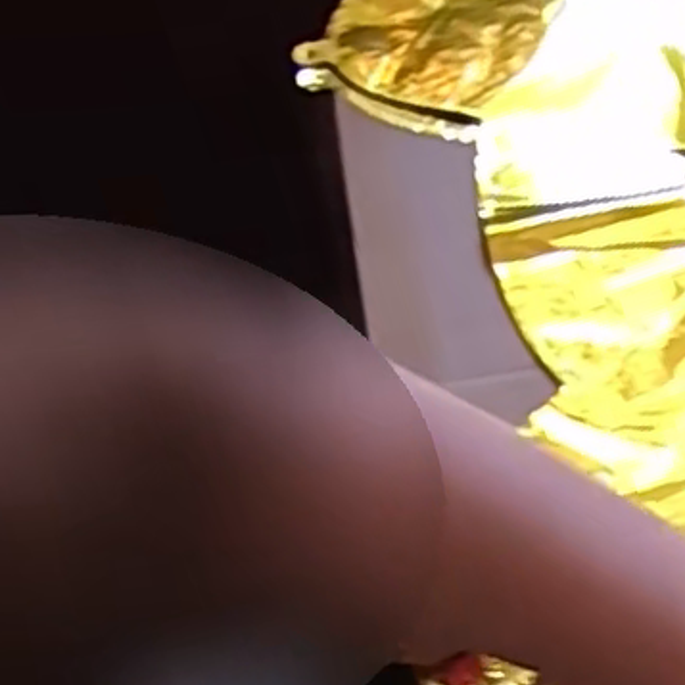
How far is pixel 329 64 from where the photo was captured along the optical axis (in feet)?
2.014

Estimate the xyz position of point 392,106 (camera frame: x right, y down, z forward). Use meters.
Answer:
(0.026, -0.116, 0.586)

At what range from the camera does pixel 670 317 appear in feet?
1.615

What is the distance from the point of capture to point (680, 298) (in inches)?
19.44

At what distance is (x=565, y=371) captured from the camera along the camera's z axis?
482 millimetres

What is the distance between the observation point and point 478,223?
53.4 cm

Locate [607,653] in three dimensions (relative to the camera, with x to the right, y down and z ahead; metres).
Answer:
(0.078, 0.092, 0.324)

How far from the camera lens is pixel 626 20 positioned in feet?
1.954

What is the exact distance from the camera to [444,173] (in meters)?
0.559

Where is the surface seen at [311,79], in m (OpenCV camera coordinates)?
(-0.014, -0.133, 0.611)

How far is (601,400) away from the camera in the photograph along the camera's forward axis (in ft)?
1.537

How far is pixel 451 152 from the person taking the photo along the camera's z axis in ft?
1.863

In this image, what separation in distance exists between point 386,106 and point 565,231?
12.4cm
